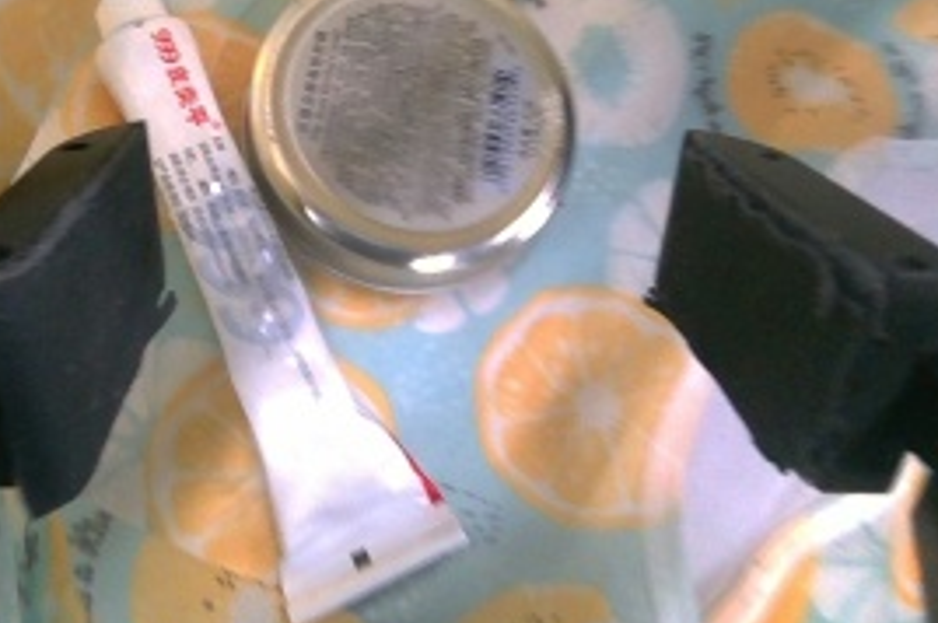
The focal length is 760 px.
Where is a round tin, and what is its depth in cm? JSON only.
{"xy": [407, 117], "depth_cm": 15.5}
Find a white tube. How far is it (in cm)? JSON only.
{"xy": [369, 523], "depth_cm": 14.2}
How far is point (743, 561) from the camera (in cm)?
16.4
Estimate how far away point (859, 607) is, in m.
0.17
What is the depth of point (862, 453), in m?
0.08
